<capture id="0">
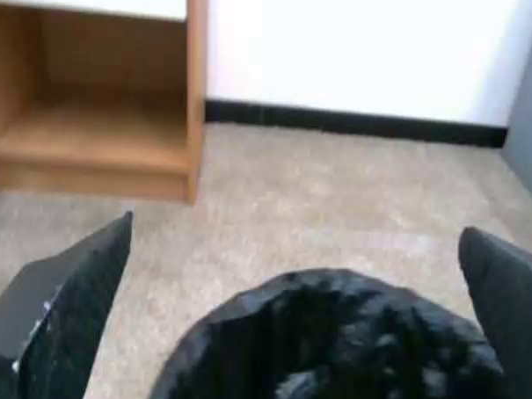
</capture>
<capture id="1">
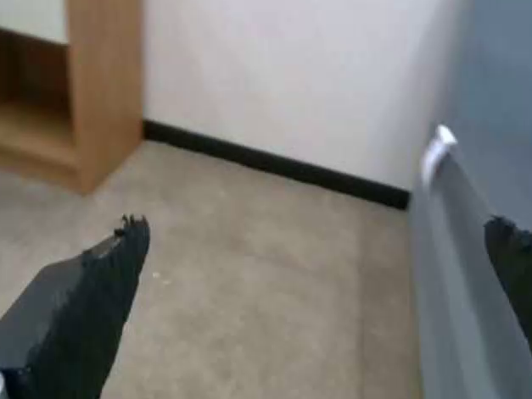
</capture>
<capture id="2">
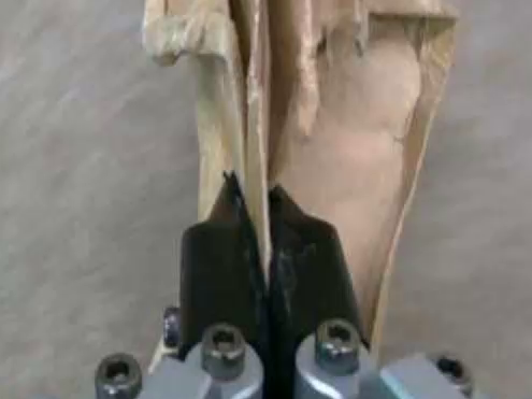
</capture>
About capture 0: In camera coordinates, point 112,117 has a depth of 942 millimeters.
